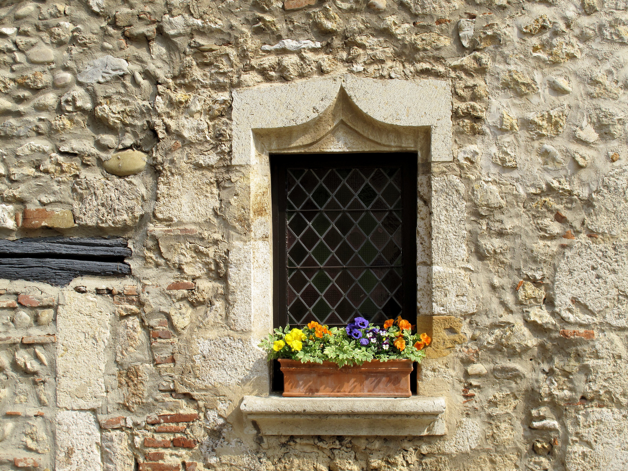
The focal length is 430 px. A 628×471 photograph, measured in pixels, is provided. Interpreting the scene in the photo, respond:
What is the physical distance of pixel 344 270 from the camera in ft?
8.18

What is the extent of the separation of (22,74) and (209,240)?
4.84ft

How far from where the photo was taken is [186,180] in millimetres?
2404

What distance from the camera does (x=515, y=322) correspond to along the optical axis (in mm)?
2246

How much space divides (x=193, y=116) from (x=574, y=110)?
2.08 m

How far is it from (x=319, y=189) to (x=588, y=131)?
1476mm

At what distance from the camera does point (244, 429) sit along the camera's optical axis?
2297 mm

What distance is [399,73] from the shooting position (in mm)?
2350

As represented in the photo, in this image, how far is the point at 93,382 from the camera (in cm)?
235

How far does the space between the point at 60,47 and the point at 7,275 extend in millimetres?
1357

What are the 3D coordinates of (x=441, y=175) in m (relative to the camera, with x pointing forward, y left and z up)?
(2.31, -0.69, 0.32)

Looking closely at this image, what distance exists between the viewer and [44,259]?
2.42 m

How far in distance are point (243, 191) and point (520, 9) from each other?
1811 mm

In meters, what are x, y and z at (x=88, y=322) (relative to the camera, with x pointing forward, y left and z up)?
(2.37, 1.25, -0.48)

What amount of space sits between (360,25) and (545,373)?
2.12 meters

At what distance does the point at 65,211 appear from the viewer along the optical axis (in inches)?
95.7

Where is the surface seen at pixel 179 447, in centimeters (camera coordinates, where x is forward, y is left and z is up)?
(230, 73, -115)

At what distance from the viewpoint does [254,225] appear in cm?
239
